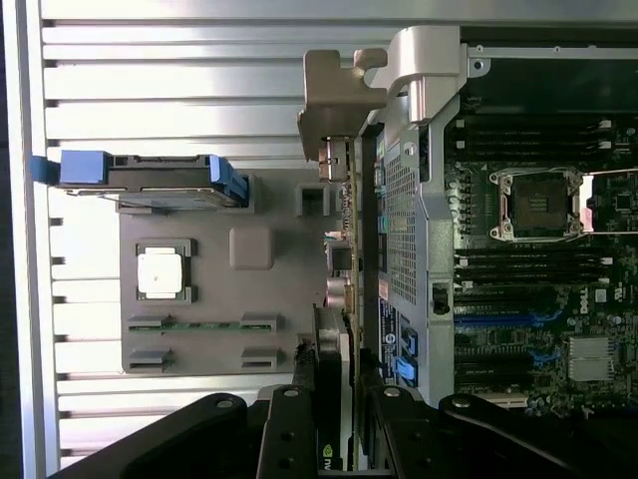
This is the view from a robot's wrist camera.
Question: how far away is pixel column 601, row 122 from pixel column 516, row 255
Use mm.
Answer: Approximately 155 millimetres.

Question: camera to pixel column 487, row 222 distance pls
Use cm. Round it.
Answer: Approximately 40 centimetres.

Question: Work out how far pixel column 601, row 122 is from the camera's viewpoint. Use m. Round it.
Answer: Approximately 0.38 metres.

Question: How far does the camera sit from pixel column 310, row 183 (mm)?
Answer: Approximately 367 millimetres.

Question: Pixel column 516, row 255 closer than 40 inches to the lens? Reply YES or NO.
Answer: YES.

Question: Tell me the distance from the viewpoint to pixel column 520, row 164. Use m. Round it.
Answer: Approximately 0.40 metres.

